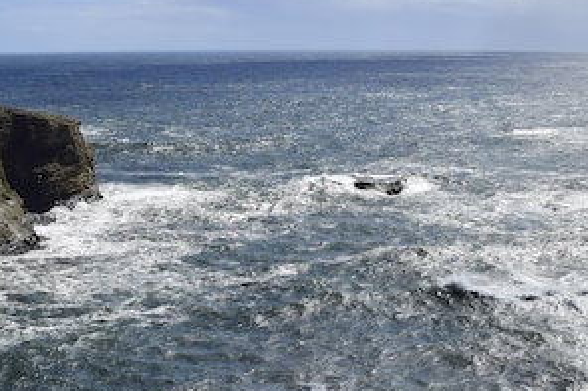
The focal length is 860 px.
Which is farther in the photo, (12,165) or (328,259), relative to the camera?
(12,165)

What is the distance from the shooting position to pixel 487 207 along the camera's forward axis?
72.0m

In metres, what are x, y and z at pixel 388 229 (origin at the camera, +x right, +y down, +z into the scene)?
(7.16, 2.56, 64.68)

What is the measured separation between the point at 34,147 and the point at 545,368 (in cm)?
5016

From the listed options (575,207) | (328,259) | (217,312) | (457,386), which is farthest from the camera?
(575,207)

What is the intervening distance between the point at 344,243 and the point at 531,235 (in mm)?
13687

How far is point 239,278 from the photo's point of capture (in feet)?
172

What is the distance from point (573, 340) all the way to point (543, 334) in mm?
1476

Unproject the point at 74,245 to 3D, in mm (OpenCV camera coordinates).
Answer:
(-15444, 3496, 60981)

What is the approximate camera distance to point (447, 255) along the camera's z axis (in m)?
56.7

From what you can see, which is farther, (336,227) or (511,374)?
(336,227)

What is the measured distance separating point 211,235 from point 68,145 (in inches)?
765

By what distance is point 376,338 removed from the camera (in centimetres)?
4256

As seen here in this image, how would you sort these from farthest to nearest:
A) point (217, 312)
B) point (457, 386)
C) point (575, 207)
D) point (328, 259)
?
point (575, 207), point (328, 259), point (217, 312), point (457, 386)

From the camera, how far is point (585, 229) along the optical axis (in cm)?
6321

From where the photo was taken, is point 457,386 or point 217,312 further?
point 217,312

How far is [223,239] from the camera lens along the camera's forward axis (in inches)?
2450

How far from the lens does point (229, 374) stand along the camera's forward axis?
126 ft

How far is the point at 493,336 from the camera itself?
4226 centimetres

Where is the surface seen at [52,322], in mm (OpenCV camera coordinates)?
(-12405, 6542, 44653)

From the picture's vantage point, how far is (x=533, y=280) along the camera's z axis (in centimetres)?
5078

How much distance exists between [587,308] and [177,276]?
78.9 feet

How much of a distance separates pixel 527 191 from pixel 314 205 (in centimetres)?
2048
